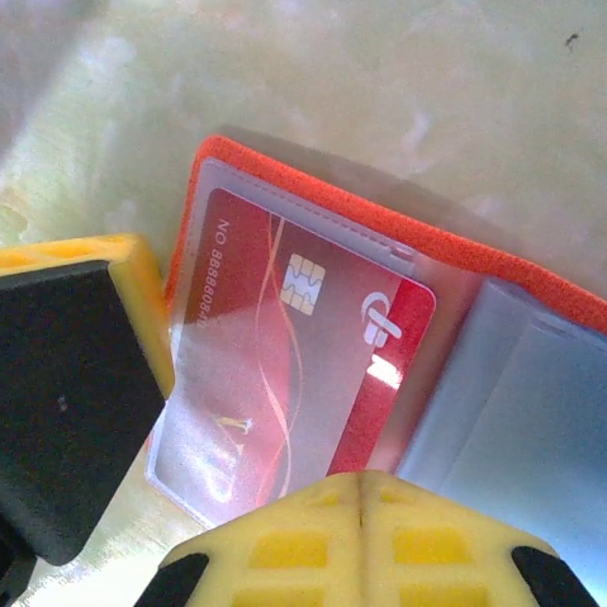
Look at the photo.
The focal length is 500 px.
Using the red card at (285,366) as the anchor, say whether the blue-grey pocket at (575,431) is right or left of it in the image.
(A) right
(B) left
(A) right
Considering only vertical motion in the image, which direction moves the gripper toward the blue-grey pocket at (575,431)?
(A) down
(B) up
(B) up
